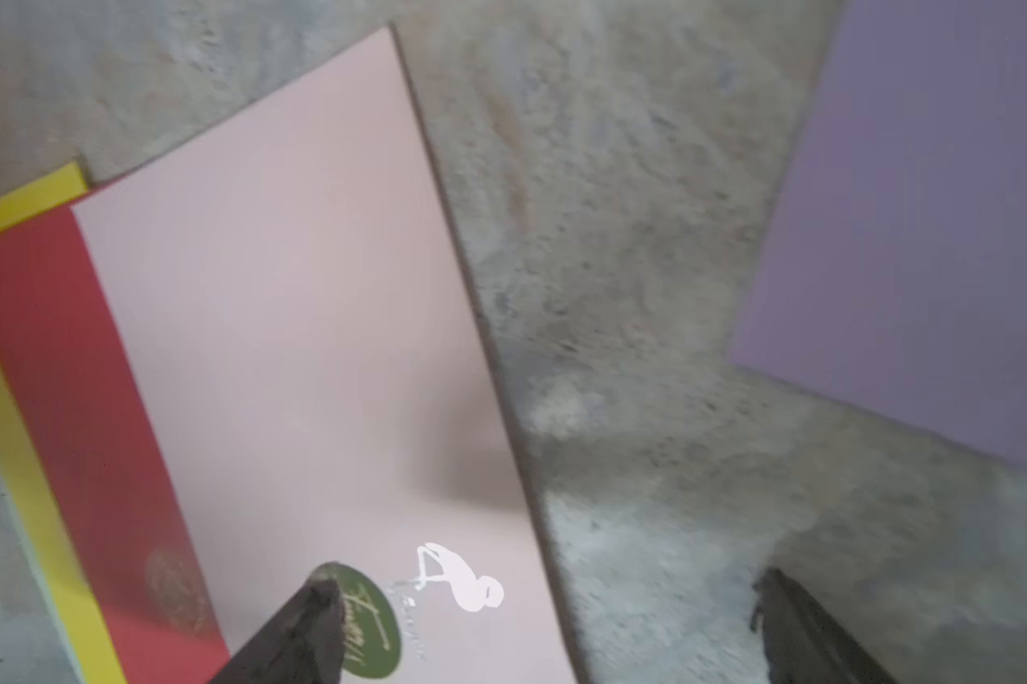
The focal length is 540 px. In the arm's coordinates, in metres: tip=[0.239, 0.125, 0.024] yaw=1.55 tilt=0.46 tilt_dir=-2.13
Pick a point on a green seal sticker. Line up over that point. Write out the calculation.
Green seal sticker: pixel (371, 631)
Where the gripper would land: (580, 540)
Gap right in the picture ≈ -0.057 m
Gap up in the picture ≈ -0.044 m
Picture right, in the arm's axes = (cos(yaw), sin(yaw)) = (cos(1.55), sin(1.55)) = (0.021, 1.000)
Picture up, in the arm's axes = (-sin(yaw), cos(yaw)) = (-1.000, 0.021)
Move = gap right · picture right + gap up · picture up = -0.057 · (0.021, 1.000) + (-0.044) · (-1.000, 0.021) = (0.043, -0.058) m
New position = tip + move = (0.239, 0.125) + (0.043, -0.058) = (0.282, 0.067) m
Length of the move = √(0.043² + (-0.058)²) = 0.072 m
Lined up before moving (within 0.02 m)? 0.072 ≥ 0.02, so no
